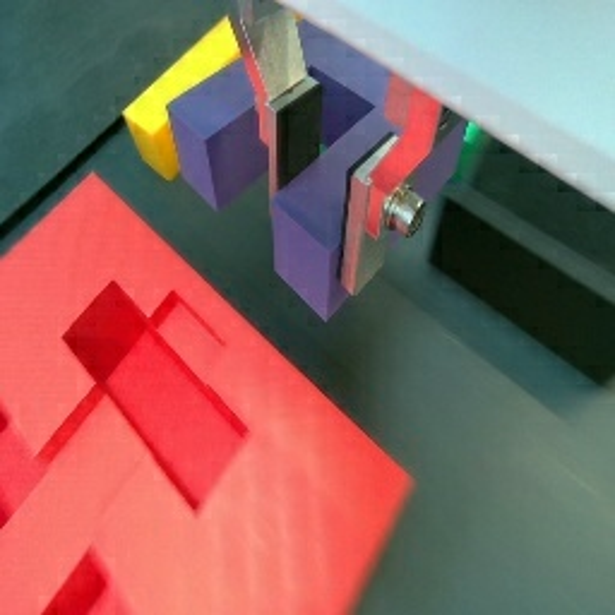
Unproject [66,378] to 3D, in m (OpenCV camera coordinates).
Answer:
(-0.115, 0.025, 0.183)

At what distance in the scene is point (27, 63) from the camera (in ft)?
0.965

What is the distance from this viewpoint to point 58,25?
303 mm

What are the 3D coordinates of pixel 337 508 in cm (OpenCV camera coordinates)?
(1.5, 6.0, 15.2)

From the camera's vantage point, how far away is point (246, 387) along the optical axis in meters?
0.175

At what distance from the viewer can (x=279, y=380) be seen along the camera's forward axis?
17.5 centimetres

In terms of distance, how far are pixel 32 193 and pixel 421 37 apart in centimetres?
33.7

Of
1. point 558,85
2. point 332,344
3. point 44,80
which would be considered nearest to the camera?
point 558,85

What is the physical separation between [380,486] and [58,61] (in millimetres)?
345

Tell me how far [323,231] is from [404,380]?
0.380 feet

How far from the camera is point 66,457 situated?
17.8 centimetres

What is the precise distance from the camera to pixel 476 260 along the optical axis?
230 millimetres

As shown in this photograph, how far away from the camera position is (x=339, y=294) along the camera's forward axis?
15.7 centimetres

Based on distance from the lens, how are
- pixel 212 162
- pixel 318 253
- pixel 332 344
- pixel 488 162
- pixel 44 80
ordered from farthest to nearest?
1. pixel 44 80
2. pixel 488 162
3. pixel 332 344
4. pixel 212 162
5. pixel 318 253

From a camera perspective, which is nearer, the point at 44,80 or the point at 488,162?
the point at 488,162

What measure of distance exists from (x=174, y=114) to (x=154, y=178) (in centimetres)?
14.3

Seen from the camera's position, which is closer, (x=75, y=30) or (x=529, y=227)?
(x=529, y=227)

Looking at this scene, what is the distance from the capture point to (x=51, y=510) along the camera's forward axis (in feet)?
0.553

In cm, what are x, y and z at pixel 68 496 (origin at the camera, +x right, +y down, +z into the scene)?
(-10.6, 6.4, 17.1)

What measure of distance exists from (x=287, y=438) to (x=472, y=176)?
0.205m

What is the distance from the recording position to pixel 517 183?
258 millimetres

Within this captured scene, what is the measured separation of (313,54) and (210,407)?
0.159 meters

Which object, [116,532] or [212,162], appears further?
[212,162]
